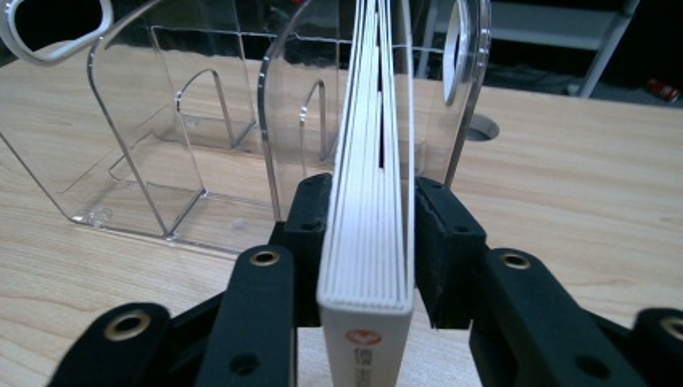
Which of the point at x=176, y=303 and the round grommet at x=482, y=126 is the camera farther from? The round grommet at x=482, y=126 is further away.
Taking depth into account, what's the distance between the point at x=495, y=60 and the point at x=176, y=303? Best guess: 205.8cm.
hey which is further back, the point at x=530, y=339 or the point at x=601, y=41 The point at x=601, y=41 is the farther one.
